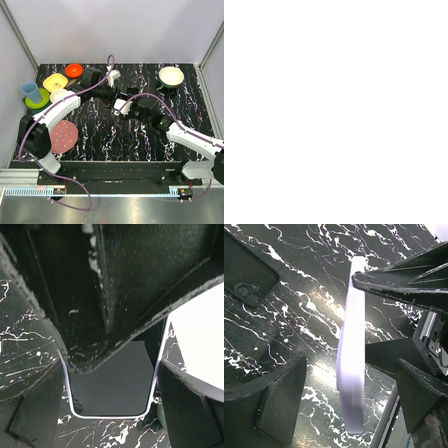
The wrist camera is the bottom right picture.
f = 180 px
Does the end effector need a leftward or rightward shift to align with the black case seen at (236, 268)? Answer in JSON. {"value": "left"}
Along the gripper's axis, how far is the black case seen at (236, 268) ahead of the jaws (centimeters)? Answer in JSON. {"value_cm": 18.6}
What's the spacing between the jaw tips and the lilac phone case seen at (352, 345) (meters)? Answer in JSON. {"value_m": 0.061}
